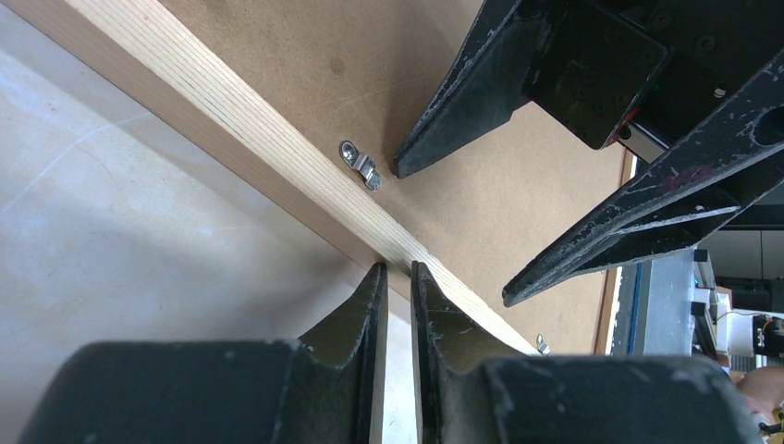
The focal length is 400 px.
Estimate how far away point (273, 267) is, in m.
0.13
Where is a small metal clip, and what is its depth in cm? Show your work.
Pixel: (358, 161)
Endpoints: (341, 142), (380, 185)
Size in the image = sqrt((380 - 341)**2 + (185 - 142)**2) = 58 px
Real size ~ 2.2 cm
Distance from the camera = focal length * real size / size in the image = 400 * 2.2 / 58 = 15.2 cm
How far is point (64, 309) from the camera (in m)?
0.09
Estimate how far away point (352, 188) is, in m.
0.13
